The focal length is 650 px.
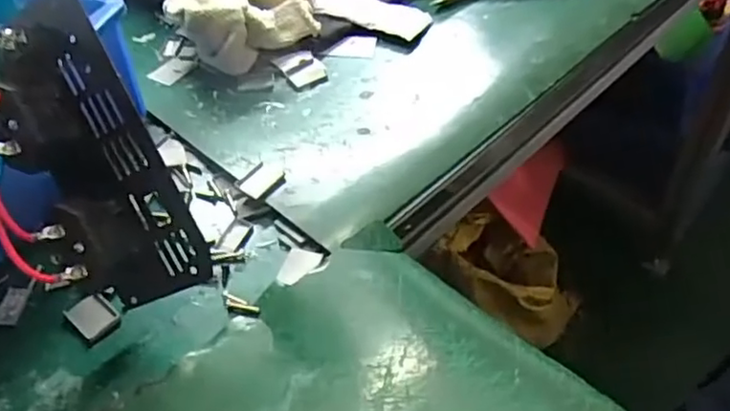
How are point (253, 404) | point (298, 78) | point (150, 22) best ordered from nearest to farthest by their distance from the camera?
point (253, 404) → point (298, 78) → point (150, 22)

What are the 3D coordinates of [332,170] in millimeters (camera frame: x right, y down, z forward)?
(-18, -19, 360)

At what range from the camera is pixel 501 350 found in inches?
11.46

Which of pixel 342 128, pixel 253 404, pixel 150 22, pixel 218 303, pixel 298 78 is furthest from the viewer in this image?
pixel 150 22

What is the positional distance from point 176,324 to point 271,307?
4.6cm

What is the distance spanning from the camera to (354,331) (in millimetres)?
293

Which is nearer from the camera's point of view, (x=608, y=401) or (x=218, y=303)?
(x=608, y=401)

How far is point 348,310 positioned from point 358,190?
74 mm

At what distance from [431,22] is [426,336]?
252mm

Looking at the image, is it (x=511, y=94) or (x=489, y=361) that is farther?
(x=511, y=94)

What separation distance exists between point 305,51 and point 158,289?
21.5 centimetres

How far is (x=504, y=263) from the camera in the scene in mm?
1096

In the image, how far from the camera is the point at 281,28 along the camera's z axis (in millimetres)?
437

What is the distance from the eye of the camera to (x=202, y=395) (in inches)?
10.88

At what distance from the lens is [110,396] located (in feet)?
0.91

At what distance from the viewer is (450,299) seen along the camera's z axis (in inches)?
12.41

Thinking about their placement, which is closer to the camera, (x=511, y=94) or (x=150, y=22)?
(x=511, y=94)

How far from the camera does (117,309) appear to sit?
306 mm

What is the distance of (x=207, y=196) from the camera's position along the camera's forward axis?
1.182 ft

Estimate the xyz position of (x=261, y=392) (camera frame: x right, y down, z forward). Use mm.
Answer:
(-44, 80, 276)

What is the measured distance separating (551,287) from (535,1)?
0.65 m

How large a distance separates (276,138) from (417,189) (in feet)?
0.30

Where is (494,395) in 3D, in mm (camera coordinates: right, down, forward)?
(53, 78, 272)
